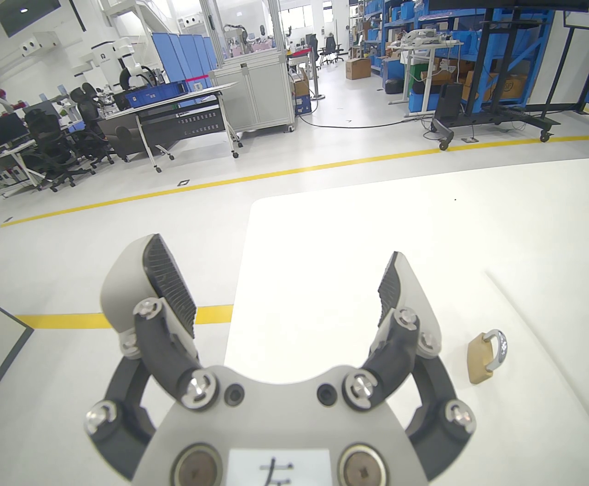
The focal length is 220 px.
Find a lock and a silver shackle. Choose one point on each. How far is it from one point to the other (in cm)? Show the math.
Lock: pixel (481, 364), depth: about 20.6 cm
Silver shackle: pixel (501, 344), depth: about 18.8 cm
Offset in the image plane: about 2.8 cm
Depth offset = 20.6 - 18.8 = 1.8 cm
Distance = sqrt(offset in the image plane^2 + depth offset^2) = sqrt(2.8^2 + 1.8^2) = 3.3 cm
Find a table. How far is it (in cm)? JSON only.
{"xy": [321, 240], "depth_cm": 39.3}
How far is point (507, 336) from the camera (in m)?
0.239
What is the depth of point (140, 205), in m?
2.068
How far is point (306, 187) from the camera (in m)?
1.818
